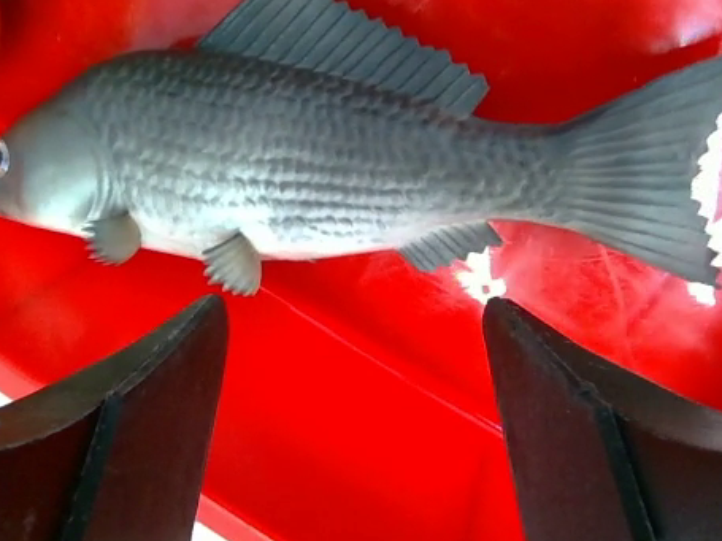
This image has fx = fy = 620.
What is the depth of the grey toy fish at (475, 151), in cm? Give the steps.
Real size ≈ 18.6 cm
Edges: (30, 113), (719, 173)
Size in pixels = √((719 - 30)² + (173 - 113)²) = 692 px
Depth = focal length · real size / size in pixels = 620 · 18.6 / 692 = 16.7 cm
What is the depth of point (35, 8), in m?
0.202
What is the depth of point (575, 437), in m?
0.090
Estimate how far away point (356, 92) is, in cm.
15.5
